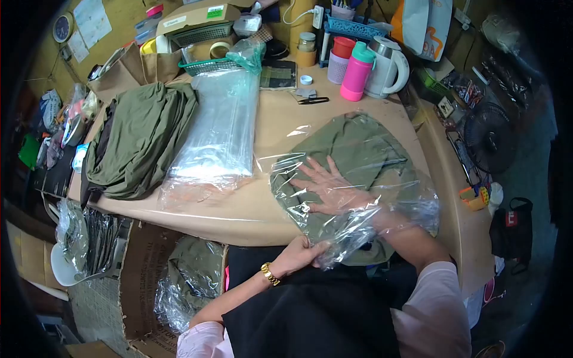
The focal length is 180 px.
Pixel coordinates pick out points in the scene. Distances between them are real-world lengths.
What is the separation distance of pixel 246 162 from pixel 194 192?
5.71 inches

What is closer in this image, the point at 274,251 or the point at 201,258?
the point at 274,251

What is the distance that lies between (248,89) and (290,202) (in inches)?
15.20

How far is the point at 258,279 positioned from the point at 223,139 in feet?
1.13

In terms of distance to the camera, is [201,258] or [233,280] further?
[201,258]

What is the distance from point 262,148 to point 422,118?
2.299ft

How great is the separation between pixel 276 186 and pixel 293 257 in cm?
15.2

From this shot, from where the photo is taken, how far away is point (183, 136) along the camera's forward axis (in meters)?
0.43

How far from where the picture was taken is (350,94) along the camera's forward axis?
519 millimetres

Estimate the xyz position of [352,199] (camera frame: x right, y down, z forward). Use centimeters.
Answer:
(14.2, 3.6, 36.0)

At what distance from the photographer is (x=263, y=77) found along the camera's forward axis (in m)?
0.56

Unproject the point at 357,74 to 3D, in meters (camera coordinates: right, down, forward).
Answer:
(0.218, -0.318, 0.445)

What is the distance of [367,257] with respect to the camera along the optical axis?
0.33 m

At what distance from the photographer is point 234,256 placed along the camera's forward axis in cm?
44.1

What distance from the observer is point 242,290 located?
0.985ft

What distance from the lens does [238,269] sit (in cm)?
42.4

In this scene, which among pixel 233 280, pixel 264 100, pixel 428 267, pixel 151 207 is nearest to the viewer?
pixel 428 267

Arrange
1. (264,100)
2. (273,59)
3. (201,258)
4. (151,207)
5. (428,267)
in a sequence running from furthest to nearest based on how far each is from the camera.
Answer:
(201,258)
(273,59)
(264,100)
(151,207)
(428,267)

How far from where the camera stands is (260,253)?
0.42 meters

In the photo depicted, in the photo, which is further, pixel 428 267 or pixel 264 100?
pixel 264 100

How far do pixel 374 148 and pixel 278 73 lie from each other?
42.3cm

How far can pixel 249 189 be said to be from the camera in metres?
0.43

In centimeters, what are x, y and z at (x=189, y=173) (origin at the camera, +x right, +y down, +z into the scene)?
(-24.0, -2.2, 42.2)
